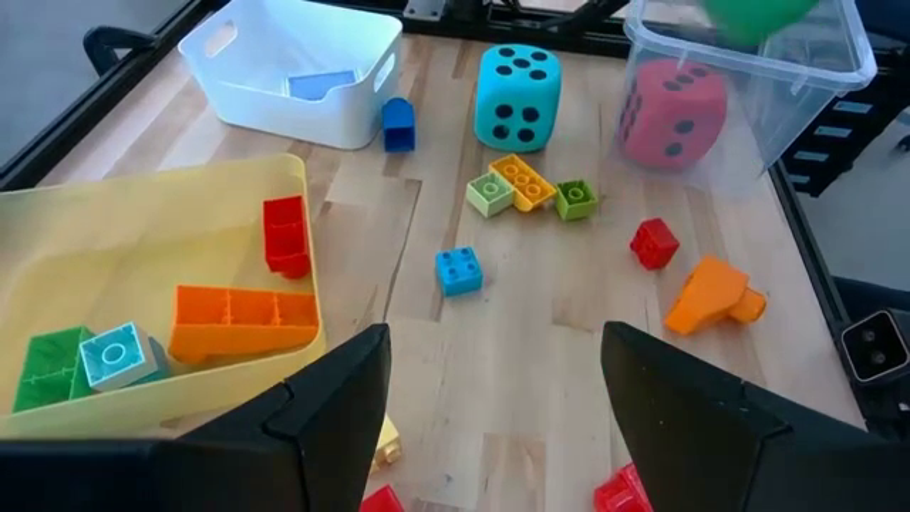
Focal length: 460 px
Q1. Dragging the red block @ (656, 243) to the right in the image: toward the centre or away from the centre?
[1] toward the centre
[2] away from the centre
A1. 2

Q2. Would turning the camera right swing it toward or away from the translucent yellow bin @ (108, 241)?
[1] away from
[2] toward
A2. 1

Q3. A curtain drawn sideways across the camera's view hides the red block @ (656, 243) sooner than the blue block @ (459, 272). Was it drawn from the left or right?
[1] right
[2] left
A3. 1

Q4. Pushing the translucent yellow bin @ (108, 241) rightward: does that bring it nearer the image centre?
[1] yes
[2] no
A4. 1

